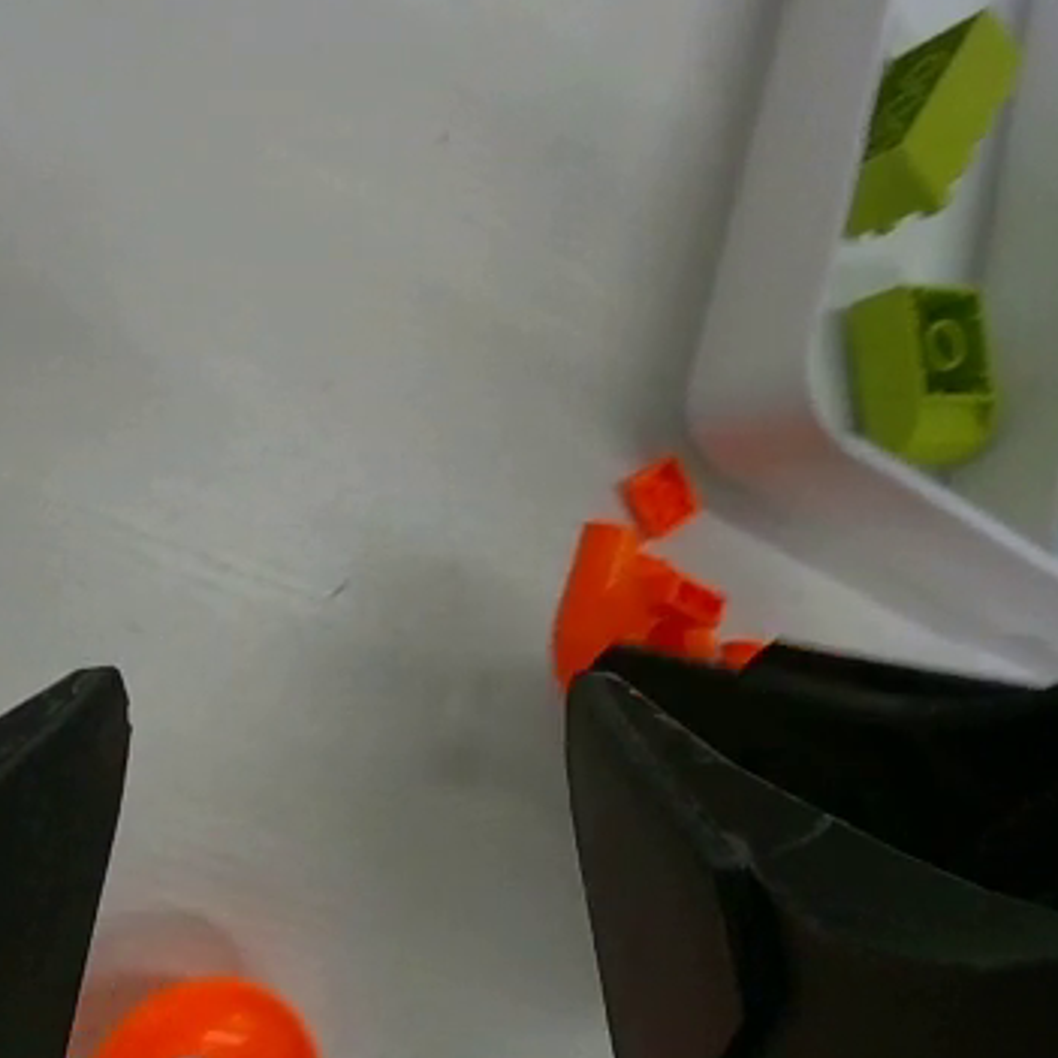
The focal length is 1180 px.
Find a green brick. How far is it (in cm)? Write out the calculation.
Pixel: (947, 88)
Endpoints: (864, 233), (984, 14)
Apparent size = √((984 − 864)² + (233 − 14)²) = 250 px
Actual size ≈ 6.8 cm
Depth = focal length × actual size / apparent size = 1180 × 6.8 / 250 = 32.1 cm
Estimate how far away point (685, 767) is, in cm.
10.8
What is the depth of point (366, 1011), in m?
0.246
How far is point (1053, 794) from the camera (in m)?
0.156
